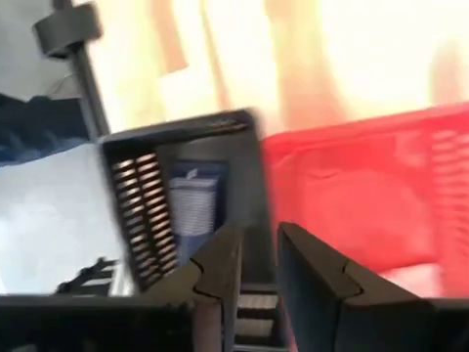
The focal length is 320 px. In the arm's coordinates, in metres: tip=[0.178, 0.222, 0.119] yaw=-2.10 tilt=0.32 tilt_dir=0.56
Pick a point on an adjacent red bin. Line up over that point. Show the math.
Adjacent red bin: pixel (386, 186)
Spot straight below the gripper: (291, 172)
Gap right in the image ≈ 0.063 m
Gap up in the image ≈ -0.009 m
Image right, in the arm's axes = (cos(yaw), sin(yaw)) = (cos(-2.10), sin(-2.10)) = (-0.505, -0.863)
Image up, in the arm's axes = (-sin(yaw), cos(yaw)) = (0.863, -0.505)
Move = gap right × image right + gap up × image up = 0.063 × (-0.505, -0.863) + (-0.009) × (0.863, -0.505) = (-0.040, -0.050) m
New position = tip + move = (0.178, 0.222) + (-0.040, -0.050) = (0.138, 0.172) m
Length of the move = √((-0.040)² + (-0.050)²) = 0.064 m
Lined up already (within 0.02 m)? 0.064 ≥ 0.02, so no
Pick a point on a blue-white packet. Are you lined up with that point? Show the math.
Blue-white packet: pixel (196, 204)
Spot straight below the gripper: (291, 172)
Gap right in the image ≈ -0.067 m
Gap up in the image ≈ -0.029 m
Image right, in the arm's axes = (cos(yaw), sin(yaw)) = (cos(-2.10), sin(-2.10)) = (-0.505, -0.863)
Image up, in the arm's axes = (-sin(yaw), cos(yaw)) = (0.863, -0.505)
Move = gap right × image right + gap up × image up = -0.067 × (-0.505, -0.863) + (-0.029) × (0.863, -0.505) = (0.009, 0.072) m
New position = tip + move = (0.178, 0.222) + (0.009, 0.072) = (0.187, 0.294) m
Length of the move = √(0.009² + 0.072²) = 0.073 m
Lined up (within 0.02 m)? 0.073 ≥ 0.02, so no
